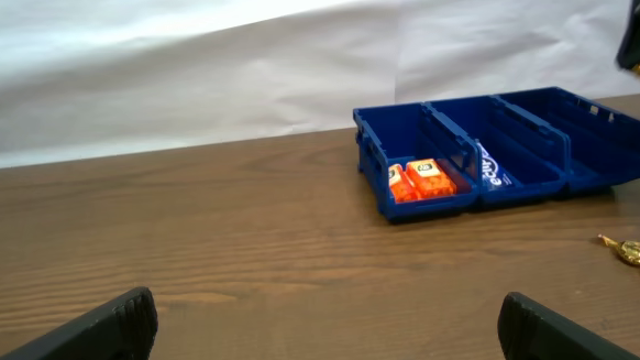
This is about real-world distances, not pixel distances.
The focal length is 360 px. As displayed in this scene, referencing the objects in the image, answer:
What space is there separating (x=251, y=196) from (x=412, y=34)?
354 millimetres

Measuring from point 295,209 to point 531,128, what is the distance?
29.7cm

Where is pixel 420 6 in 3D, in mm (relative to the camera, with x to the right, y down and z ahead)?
(152, -262, 536)

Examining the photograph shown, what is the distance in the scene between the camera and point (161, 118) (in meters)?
0.588

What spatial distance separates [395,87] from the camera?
1.970 ft

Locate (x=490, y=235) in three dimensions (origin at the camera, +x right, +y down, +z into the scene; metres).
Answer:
(0.179, 0.057, 0.371)

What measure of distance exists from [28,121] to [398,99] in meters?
0.609

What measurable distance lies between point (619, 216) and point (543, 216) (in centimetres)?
7.7

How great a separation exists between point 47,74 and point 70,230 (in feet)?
0.894

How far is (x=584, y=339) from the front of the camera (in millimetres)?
68

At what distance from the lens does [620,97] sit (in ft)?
2.213

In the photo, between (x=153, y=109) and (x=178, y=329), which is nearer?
(x=178, y=329)

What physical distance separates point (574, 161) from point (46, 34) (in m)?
0.756

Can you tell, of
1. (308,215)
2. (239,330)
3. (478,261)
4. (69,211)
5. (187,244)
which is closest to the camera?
(239,330)

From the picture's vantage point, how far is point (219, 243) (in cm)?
39.0

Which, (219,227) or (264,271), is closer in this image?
(264,271)

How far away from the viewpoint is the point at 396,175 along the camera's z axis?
0.421 meters

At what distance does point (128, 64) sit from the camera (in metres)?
0.542

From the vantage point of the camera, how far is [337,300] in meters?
0.314

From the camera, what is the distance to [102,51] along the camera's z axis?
53.1cm

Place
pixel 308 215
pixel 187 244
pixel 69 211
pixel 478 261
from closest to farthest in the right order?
pixel 478 261 < pixel 187 244 < pixel 308 215 < pixel 69 211

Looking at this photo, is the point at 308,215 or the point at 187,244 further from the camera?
the point at 308,215

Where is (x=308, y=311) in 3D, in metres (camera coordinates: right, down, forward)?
(-0.010, 0.112, 0.305)
